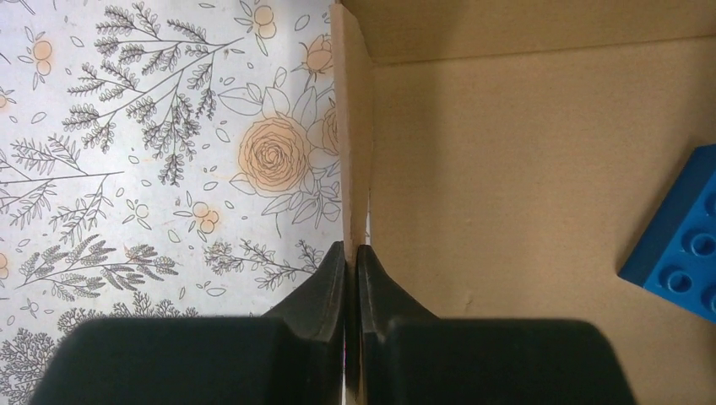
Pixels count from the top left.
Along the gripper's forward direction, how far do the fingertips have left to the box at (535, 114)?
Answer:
0.053 metres or so.
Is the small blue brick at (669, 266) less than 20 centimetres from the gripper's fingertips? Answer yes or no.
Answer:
Yes
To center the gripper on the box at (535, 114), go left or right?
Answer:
Right, that's it.
